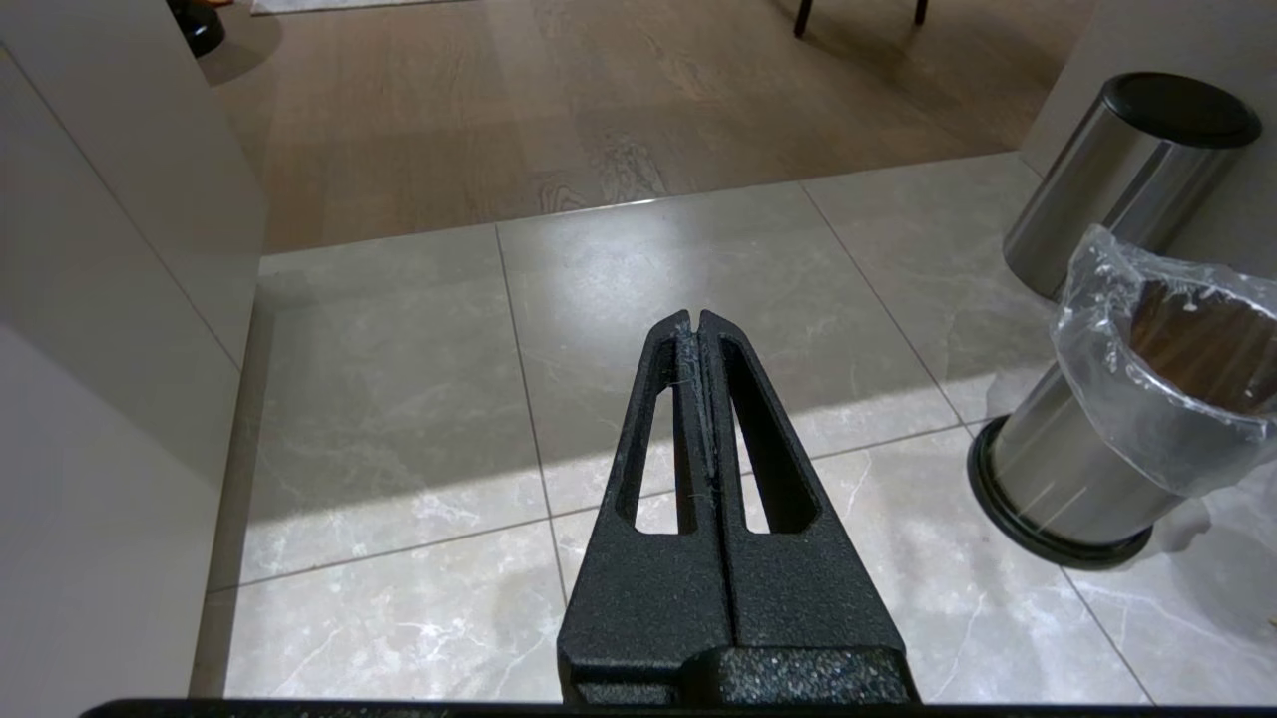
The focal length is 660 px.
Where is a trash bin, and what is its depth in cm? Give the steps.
Location: (1163, 131)
Opposite edges: (1070, 140), (1175, 227)
Size in pixels = √((1175 − 1070)² + (227 − 140)²) = 136 px
Actual size ≈ 20.1 cm
Depth = focal length × actual size ÷ size in pixels = 660 × 20.1 ÷ 136 = 97.5 cm
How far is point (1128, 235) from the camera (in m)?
0.97
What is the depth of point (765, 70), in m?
1.65
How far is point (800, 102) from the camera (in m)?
1.55
